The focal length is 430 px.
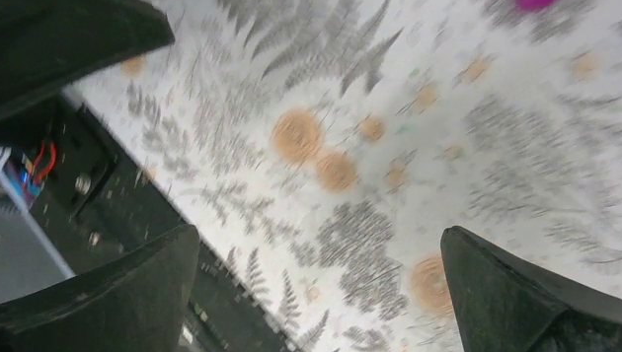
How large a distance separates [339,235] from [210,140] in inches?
5.13

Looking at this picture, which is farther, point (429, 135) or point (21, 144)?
point (21, 144)

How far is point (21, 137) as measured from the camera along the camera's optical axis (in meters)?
0.378

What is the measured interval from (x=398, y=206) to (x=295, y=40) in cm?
14.6

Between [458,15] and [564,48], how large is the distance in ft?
0.225

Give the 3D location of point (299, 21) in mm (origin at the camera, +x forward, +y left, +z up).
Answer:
(323, 8, 116)

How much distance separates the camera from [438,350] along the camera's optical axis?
10.90 inches

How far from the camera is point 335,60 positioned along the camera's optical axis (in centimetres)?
31.1

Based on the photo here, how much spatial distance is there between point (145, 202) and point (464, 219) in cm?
25.8

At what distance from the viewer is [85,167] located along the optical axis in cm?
38.4

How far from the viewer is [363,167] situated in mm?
300

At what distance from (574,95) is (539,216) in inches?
3.03

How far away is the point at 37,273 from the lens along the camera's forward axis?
407mm

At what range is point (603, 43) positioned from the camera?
25.1cm

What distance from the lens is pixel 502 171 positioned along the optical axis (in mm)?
268

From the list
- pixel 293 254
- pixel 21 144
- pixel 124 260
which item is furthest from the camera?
pixel 21 144

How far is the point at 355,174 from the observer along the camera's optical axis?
0.991ft

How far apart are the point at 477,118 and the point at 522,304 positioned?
0.206 meters

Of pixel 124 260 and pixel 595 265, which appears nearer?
pixel 124 260

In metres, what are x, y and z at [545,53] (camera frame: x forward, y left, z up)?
(0.262, -0.146, 0.076)

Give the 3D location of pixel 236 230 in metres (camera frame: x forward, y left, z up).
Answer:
(0.335, 0.058, -0.043)

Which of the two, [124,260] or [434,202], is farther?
[434,202]

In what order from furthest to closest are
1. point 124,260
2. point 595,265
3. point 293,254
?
point 293,254, point 595,265, point 124,260
